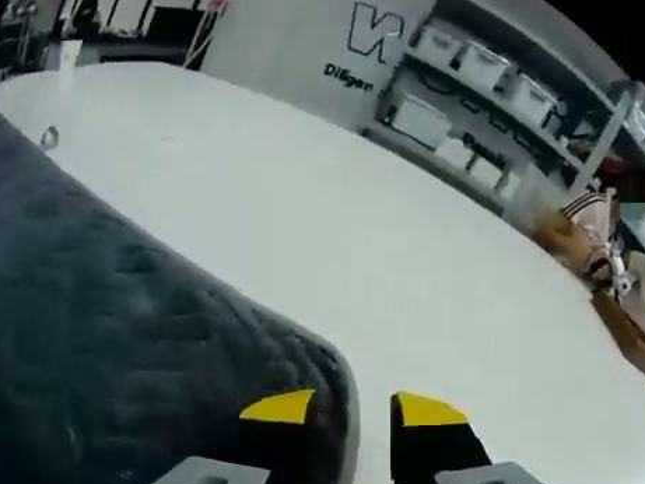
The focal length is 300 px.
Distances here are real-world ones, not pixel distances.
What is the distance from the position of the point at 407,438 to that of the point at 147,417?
0.098 metres

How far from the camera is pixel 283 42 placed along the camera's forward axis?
2.165 m

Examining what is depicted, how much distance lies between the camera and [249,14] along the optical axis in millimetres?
2041

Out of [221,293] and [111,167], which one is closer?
[221,293]

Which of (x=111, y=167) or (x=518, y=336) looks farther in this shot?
(x=518, y=336)

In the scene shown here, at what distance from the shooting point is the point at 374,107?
2257 millimetres

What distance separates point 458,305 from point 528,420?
130 mm

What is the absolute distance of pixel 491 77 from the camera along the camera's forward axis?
138.7 centimetres

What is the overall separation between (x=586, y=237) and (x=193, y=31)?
3.134 m

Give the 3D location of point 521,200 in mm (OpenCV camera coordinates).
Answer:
(843, -190, 1055)

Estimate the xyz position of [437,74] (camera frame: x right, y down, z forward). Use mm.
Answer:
(892, -1366, 1986)

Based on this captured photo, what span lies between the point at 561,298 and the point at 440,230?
34.1cm

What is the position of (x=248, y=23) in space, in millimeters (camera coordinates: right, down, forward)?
(-705, -1986, 2086)

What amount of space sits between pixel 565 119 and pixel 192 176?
2836 mm

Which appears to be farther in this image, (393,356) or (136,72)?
(136,72)

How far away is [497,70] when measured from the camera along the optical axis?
4.419ft

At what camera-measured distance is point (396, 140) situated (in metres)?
1.858

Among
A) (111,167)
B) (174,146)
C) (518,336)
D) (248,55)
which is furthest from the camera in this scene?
(248,55)

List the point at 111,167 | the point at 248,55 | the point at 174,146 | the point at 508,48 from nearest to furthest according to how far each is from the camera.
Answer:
the point at 111,167 < the point at 174,146 < the point at 508,48 < the point at 248,55

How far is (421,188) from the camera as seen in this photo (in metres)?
0.584

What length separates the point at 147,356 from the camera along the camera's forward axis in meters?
0.110

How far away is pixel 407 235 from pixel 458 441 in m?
0.293

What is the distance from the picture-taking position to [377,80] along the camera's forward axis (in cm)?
215.5
